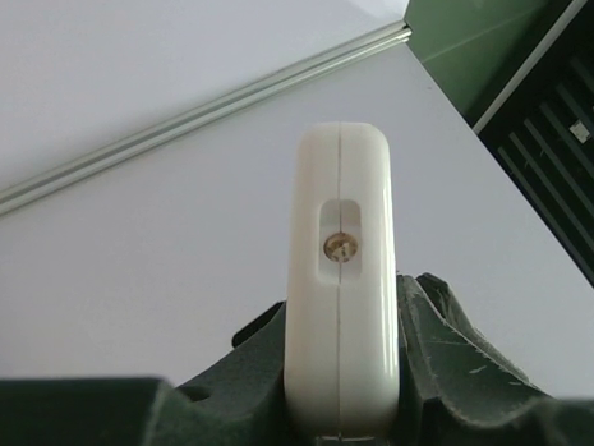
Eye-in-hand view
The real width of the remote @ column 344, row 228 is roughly 1.7 cm.
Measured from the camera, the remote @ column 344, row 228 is 9.2 cm away.
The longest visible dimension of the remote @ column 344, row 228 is 5.3 cm.
